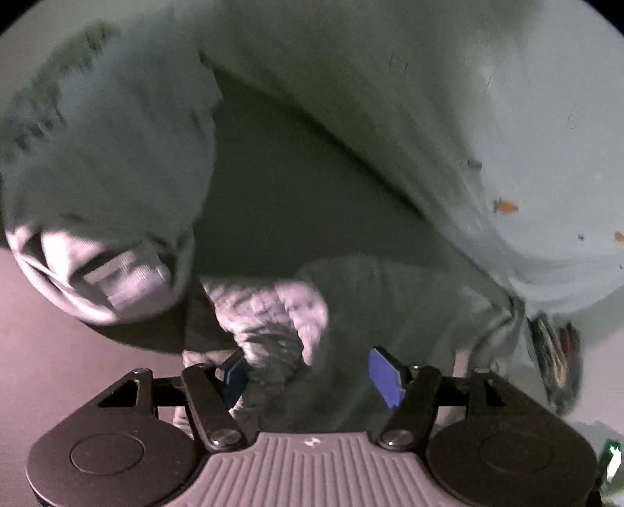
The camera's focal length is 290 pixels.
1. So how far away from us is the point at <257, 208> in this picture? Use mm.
259 mm
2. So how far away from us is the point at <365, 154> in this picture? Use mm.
441 mm
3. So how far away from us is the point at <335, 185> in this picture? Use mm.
362 mm
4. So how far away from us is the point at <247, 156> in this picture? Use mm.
287 mm
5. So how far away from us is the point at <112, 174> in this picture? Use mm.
158 mm
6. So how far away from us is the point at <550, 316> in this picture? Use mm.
612 mm
